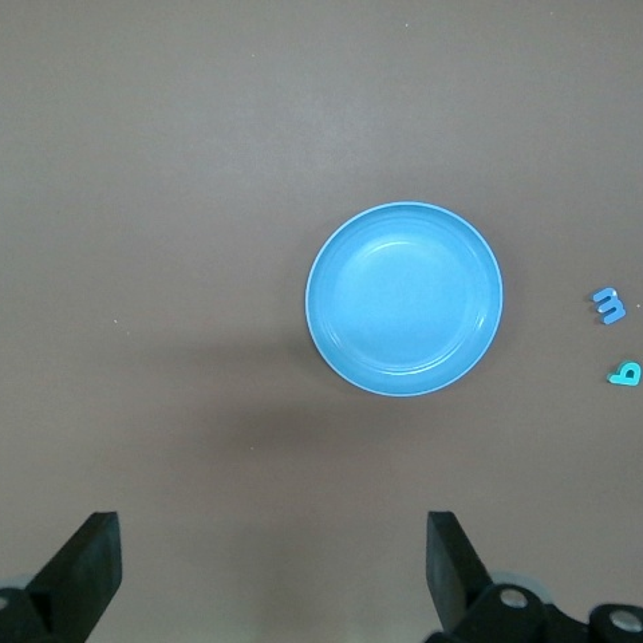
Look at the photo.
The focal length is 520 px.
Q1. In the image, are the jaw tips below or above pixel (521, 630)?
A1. Above.

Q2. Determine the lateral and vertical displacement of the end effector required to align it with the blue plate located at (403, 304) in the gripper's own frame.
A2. Right: 108 millimetres, up: 53 millimetres.

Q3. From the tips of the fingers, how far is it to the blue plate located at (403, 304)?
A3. 396 millimetres.

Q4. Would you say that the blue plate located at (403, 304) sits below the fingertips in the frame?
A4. No.

